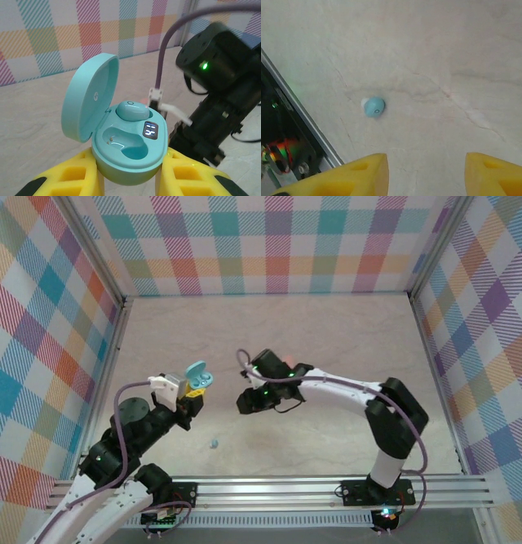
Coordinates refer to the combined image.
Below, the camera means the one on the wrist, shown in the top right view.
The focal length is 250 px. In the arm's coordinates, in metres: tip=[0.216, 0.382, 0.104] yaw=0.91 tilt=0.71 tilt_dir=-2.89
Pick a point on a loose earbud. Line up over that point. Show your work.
Loose earbud: pixel (373, 107)
Going straight down, the gripper lands at: (500, 118)
Offset right in the image ≈ -0.111 m
Offset up in the image ≈ -0.002 m
Image right, in the arm's axes = (cos(yaw), sin(yaw)) = (cos(0.91), sin(0.91)) = (0.614, 0.790)
Image up, in the arm's axes = (-sin(yaw), cos(yaw)) = (-0.790, 0.614)
Move = offset right × image right + offset up × image up = -0.111 × (0.614, 0.790) + (-0.002) × (-0.790, 0.614) = (-0.067, -0.089) m
Goal = tip + move = (0.216, 0.382) + (-0.067, -0.089) = (0.149, 0.293) m
Distance to move = √((-0.067)² + (-0.089)²) = 0.111 m
Already lined up (within 0.02 m)? 0.111 ≥ 0.02, so no
